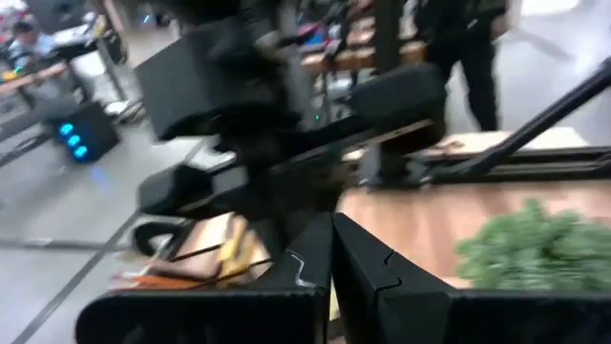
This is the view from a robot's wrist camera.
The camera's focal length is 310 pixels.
The spot at pixel <20, 315> and the spot at pixel <400, 20>: which one is nearer to the camera?
Options: the spot at pixel <20, 315> | the spot at pixel <400, 20>
-> the spot at pixel <400, 20>
How far away from the viewer does the spot at pixel <80, 75> sit?
Options: 5.41 m | 3.57 m | 2.36 m | 1.56 m
-> 3.57 m
Relative to the camera, is the spot at pixel <392, 181> nearer than the spot at pixel <556, 253>?
Options: Yes | No
-> No
Quick one: depth of the spot at pixel <537, 269>?
Options: 0.25 m | 0.15 m | 0.09 m | 0.43 m
-> 0.25 m
